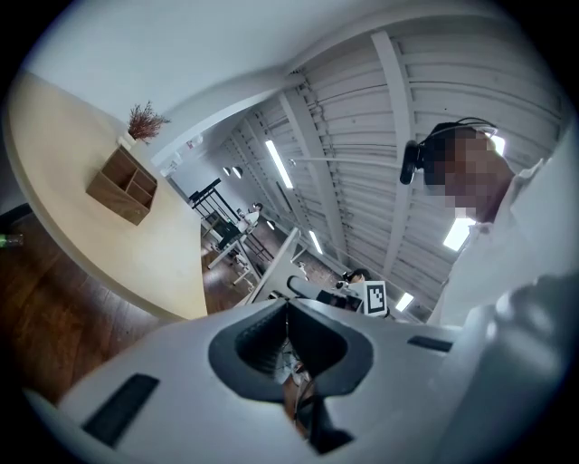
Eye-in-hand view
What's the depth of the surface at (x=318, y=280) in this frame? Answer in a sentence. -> The estimated depth of the surface at (x=318, y=280) from the camera is 341.5 cm.
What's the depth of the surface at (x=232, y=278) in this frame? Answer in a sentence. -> The estimated depth of the surface at (x=232, y=278) from the camera is 243.8 cm.
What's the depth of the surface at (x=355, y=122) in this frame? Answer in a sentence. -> The estimated depth of the surface at (x=355, y=122) from the camera is 139.9 cm.
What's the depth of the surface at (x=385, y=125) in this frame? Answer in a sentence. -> The estimated depth of the surface at (x=385, y=125) from the camera is 115.0 cm.
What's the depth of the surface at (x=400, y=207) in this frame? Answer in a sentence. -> The estimated depth of the surface at (x=400, y=207) from the camera is 158.0 cm.
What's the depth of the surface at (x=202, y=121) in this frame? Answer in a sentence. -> The estimated depth of the surface at (x=202, y=121) from the camera is 94.9 cm.
